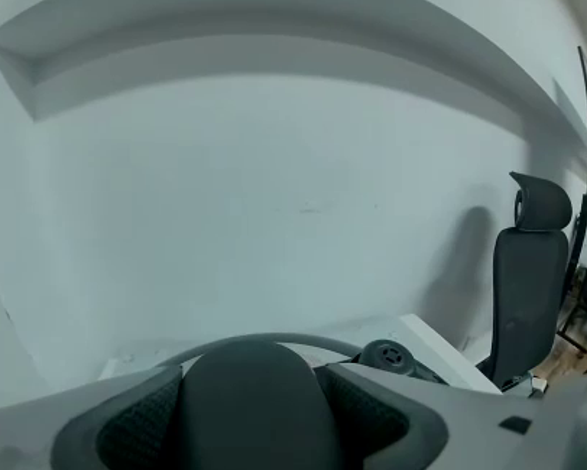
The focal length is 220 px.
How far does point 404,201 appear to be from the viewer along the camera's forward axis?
55.8cm

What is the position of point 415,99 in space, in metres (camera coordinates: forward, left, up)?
(0.499, -0.317, 0.344)

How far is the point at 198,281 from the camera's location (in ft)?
1.435

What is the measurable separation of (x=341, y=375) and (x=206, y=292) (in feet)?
1.409

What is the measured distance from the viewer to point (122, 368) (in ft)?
1.153

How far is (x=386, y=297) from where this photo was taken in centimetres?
62.5

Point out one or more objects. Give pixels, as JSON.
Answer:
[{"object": "round black pressure cooker lid", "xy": [220, 350]}, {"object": "small round black valve", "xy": [383, 359]}]

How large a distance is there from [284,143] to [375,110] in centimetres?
23.4

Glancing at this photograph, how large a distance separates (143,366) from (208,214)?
38.4 centimetres

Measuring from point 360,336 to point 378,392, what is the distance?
1.614 feet

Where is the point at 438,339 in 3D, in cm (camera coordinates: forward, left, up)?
(46.7, -36.4, -24.0)

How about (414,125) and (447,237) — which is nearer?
(414,125)

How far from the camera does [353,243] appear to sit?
53.8cm

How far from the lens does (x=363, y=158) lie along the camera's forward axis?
491mm

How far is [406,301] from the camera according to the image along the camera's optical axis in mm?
661

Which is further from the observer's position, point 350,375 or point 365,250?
point 365,250

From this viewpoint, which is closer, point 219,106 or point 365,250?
point 219,106

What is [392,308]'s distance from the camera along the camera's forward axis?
0.649 meters
